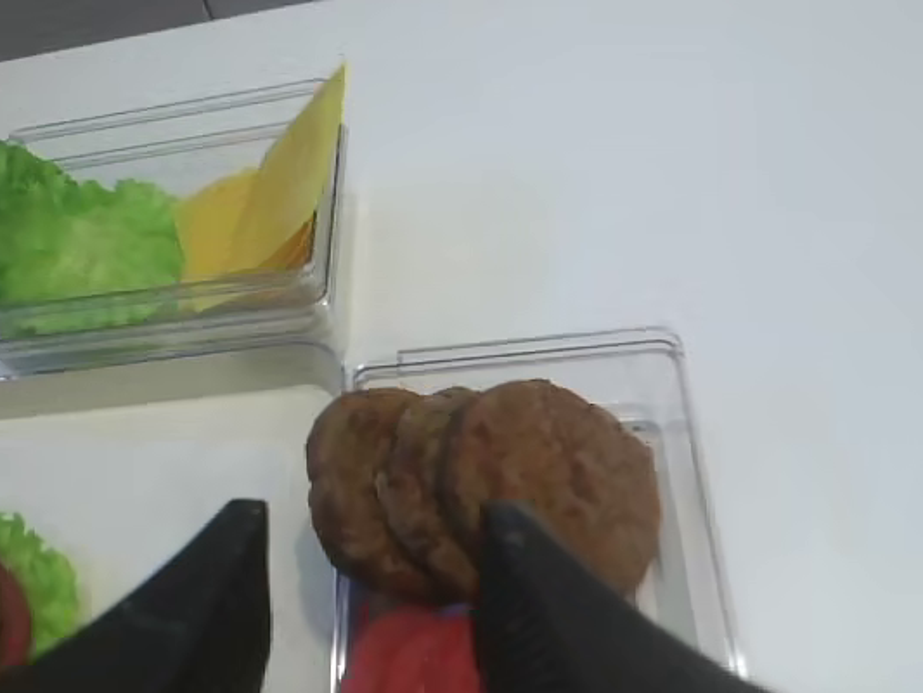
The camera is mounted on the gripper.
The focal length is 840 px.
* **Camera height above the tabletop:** 0.332 m.
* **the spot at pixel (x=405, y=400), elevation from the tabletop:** 0.053 m.
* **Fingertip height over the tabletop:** 0.220 m.
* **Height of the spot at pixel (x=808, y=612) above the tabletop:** 0.000 m.
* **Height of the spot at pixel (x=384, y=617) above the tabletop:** 0.041 m.
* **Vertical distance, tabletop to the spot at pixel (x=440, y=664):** 0.043 m.
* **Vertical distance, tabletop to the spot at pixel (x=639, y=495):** 0.021 m.
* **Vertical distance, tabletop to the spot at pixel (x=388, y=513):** 0.057 m.
